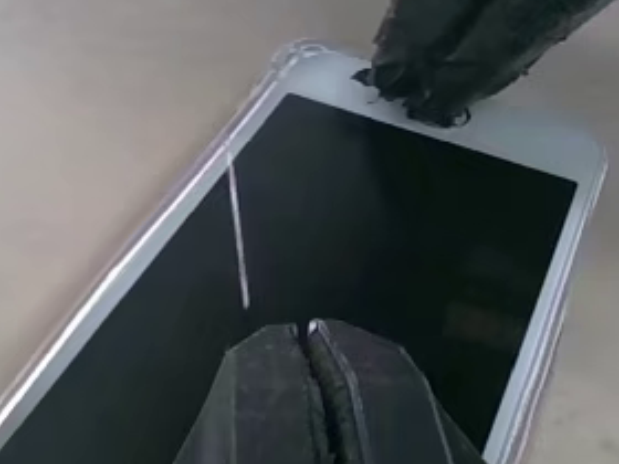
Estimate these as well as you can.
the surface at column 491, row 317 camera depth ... 13.1 cm
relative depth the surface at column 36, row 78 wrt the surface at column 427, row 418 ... 7.9 cm
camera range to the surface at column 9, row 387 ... 10.7 cm
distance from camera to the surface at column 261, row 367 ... 8.1 cm
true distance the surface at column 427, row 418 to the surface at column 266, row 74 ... 9.9 cm
